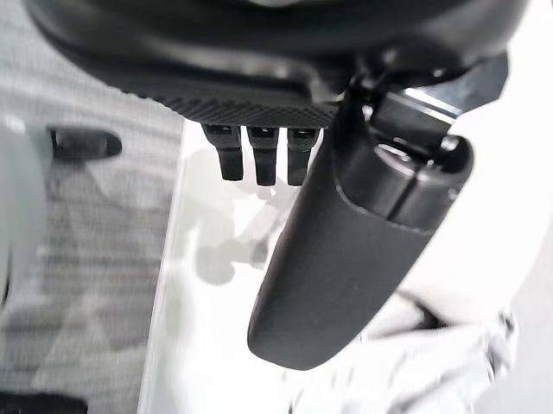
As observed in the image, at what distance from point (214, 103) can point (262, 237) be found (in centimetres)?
22.3

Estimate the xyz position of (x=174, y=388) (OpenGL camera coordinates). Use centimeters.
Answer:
(-10.9, -16.2, -24.8)

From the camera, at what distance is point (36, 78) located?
525 millimetres

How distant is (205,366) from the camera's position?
0.822 ft

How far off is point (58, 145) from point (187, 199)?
460 millimetres

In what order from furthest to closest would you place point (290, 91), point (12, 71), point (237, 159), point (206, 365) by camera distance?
point (12, 71) → point (206, 365) → point (237, 159) → point (290, 91)

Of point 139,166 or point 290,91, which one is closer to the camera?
point 290,91

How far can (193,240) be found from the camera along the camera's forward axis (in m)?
0.27

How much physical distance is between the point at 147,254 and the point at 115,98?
14.25 inches

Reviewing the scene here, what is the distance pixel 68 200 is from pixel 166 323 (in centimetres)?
45.8

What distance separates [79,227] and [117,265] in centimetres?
10.8

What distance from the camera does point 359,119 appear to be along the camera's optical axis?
0.160 ft

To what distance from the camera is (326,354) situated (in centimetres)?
7.4

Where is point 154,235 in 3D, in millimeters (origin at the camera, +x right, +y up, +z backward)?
(-321, -43, -625)

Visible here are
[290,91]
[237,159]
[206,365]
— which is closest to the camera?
[290,91]

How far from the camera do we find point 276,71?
0.05 m

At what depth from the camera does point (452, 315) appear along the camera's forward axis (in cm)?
29.9

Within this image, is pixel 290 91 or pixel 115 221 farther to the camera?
pixel 115 221

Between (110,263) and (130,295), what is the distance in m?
0.08

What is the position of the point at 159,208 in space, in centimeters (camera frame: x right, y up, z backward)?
(-31.2, 2.1, -63.2)

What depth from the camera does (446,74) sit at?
4.6 centimetres

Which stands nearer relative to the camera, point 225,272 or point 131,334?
point 225,272

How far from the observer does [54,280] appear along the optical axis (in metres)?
0.53
